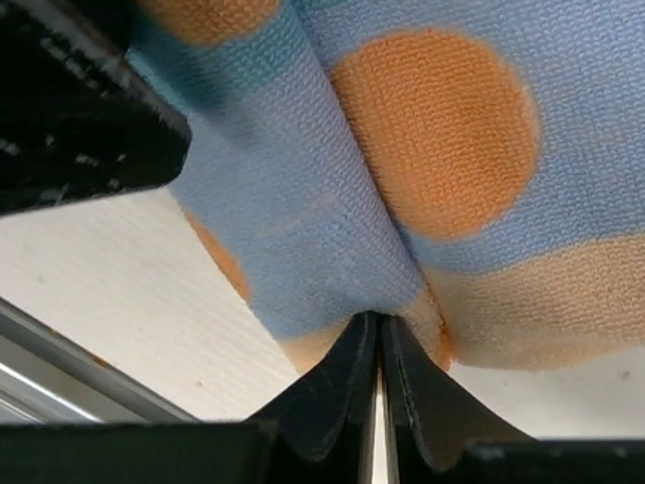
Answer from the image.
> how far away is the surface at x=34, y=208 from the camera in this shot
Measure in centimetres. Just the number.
8.7
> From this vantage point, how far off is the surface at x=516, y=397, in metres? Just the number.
0.168
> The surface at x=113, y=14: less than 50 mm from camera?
no
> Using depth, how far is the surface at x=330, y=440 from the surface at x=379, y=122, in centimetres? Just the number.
6.9
